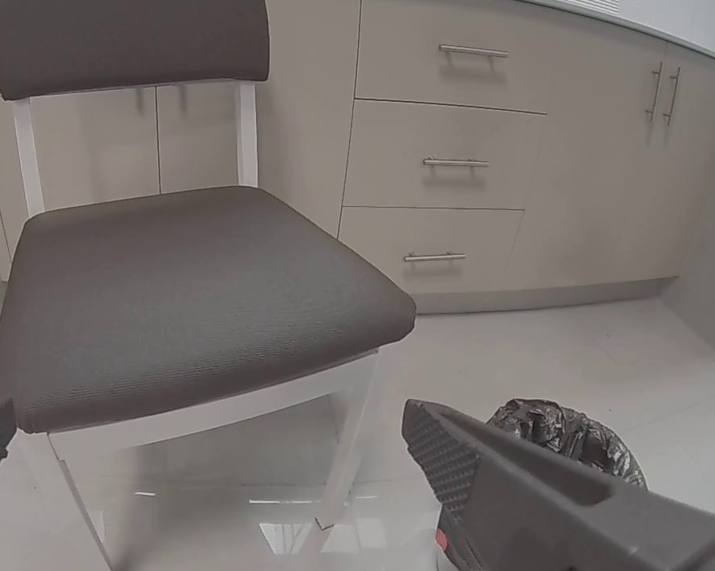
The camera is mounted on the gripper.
Depth of the spot at <363, 537> from the viewer?
1. 25.6 inches 2. 53.9 inches 3. 12.2 inches 4. 113.4 inches
=> 1
The spot at <213, 496> vs the spot at <508, 14>: is the first one farther from the camera?
1. No 2. Yes
=> 1
the spot at <155, 330> further than 19 inches from cam
1. Yes 2. No
=> 2
Please compute the straight-line distance between the spot at <363, 537> and the spot at <476, 79>.
1. 63.0 inches 2. 33.0 inches
=> 2
Which one is closer to the lens, the spot at <84, 532> or the spot at <286, 459>, in this image?
1. the spot at <286, 459> 2. the spot at <84, 532>
=> 2
Estimate the distance from the camera to the spot at <476, 79>.
1. 31.4 inches 2. 17.7 inches 3. 10.0 inches 4. 5.6 inches
=> 1
